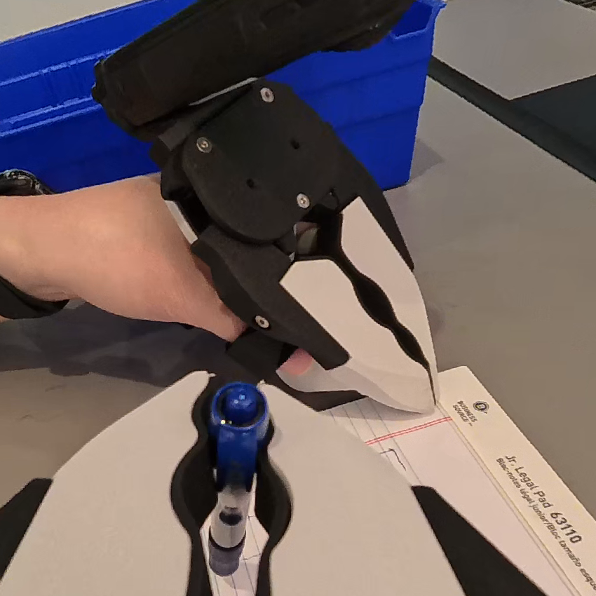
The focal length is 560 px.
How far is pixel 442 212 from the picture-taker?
1.287 ft

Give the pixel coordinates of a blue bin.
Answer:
[71, 102]

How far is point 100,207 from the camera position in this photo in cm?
24.7

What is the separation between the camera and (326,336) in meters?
0.22

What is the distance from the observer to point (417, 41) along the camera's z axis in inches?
14.50

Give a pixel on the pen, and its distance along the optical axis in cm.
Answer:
(235, 459), 10.3 cm

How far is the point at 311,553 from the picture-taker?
0.07 m

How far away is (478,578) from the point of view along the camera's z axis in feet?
0.24

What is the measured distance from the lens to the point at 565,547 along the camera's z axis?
0.20m
